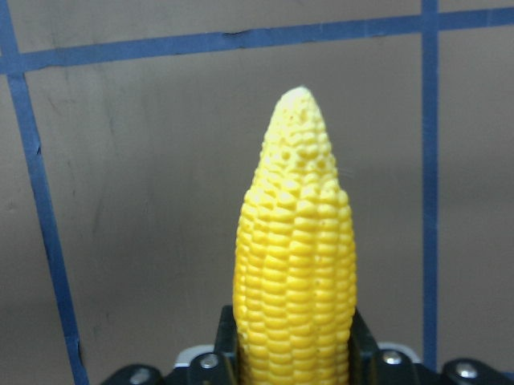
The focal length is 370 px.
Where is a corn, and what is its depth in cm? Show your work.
Pixel: (294, 256)
Edges: (236, 235), (354, 235)
Size in pixels = 354 - 236 = 118 px
Physical size ≈ 4.1 cm
Distance = focal length · physical size / size in pixels = 370 · 4.1 / 118 = 12.9 cm
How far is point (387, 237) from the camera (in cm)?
23.6
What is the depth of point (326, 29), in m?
0.212
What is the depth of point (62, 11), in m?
0.207
